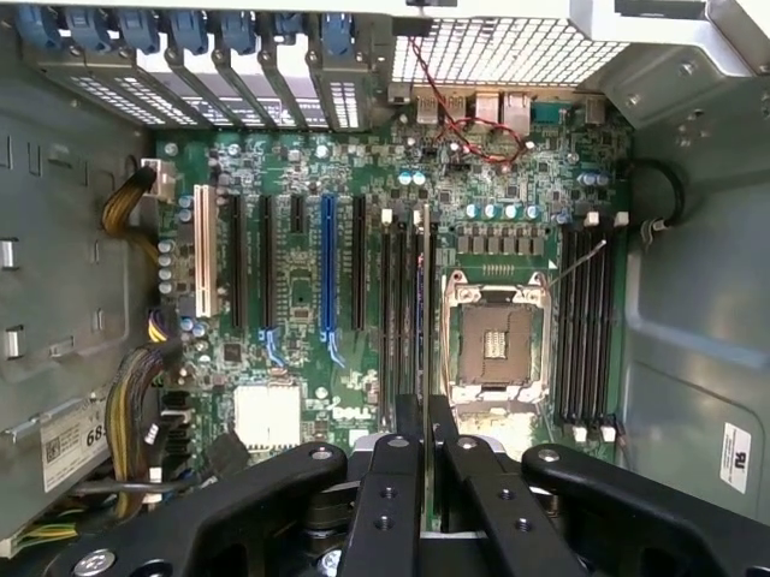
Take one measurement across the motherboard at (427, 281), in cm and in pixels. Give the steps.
Actual size ~ 32.0 cm
Endpoints: (159, 281), (622, 281)
Size in pixels = 622 - 159 = 463 px
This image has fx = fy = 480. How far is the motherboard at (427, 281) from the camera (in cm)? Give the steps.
Distance = focal length * actual size / size in pixels = 480 * 32.0 / 463 = 33.2 cm
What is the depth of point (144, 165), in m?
0.289
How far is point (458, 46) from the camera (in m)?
0.222
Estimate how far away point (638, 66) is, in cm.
22.8
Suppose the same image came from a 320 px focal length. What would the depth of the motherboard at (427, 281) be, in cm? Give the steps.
Distance = focal length * actual size / size in pixels = 320 * 32.0 / 463 = 22.1 cm
